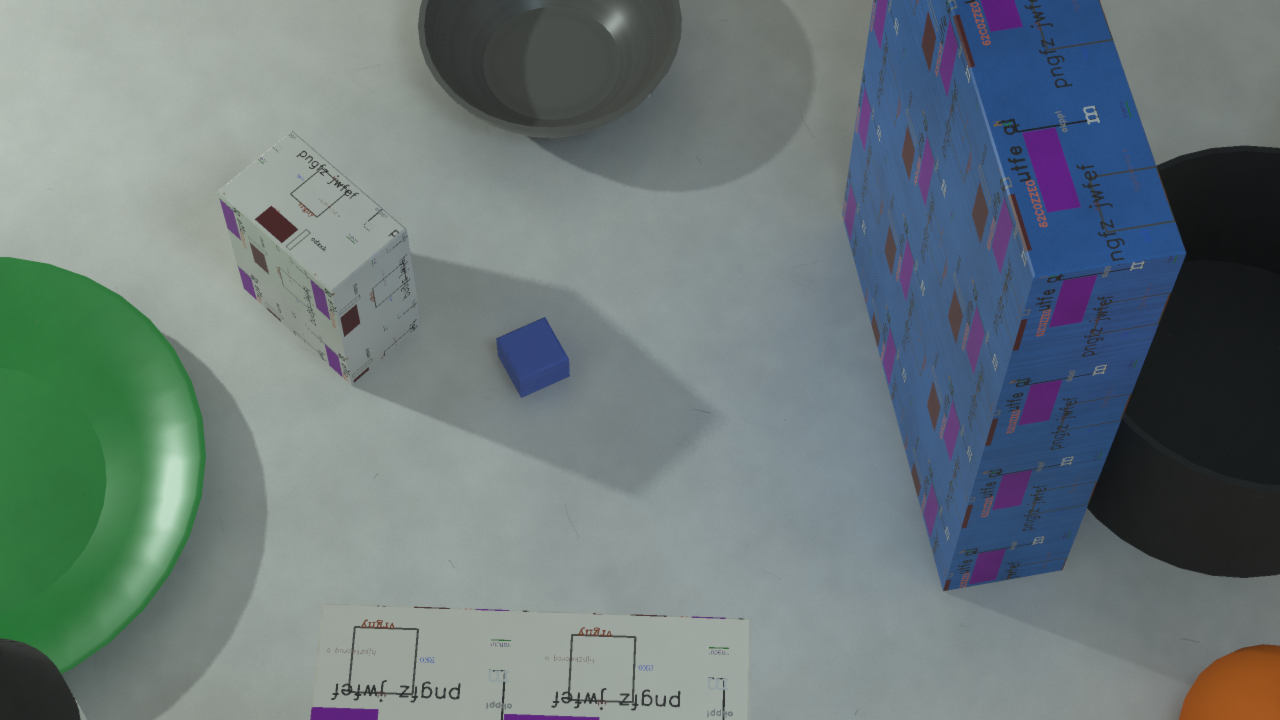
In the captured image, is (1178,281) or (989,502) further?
(1178,281)

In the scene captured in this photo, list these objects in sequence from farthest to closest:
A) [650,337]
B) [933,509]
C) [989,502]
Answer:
[650,337], [933,509], [989,502]

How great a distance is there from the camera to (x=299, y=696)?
3.538 feet

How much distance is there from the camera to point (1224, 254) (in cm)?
117.4

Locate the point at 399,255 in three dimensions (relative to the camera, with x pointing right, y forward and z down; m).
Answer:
(-0.107, 1.100, -0.046)

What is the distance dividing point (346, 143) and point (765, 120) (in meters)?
0.21

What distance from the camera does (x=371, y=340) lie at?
3.723 feet

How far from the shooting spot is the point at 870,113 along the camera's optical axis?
42.79 inches

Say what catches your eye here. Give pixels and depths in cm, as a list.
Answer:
- box (321, 256): 108.1 cm
- block (533, 357): 113.6 cm

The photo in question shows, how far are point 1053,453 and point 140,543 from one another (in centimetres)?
40.2

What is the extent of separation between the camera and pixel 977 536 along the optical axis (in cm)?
105.4

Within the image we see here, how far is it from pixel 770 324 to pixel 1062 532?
18.0 centimetres

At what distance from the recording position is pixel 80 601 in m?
1.09

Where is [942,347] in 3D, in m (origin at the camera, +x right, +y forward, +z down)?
(0.124, 1.020, -0.005)

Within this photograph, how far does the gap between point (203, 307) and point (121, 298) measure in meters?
0.04

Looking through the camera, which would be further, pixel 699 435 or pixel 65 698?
pixel 699 435

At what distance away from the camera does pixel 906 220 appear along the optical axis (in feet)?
3.44

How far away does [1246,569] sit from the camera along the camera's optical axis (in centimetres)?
109.8
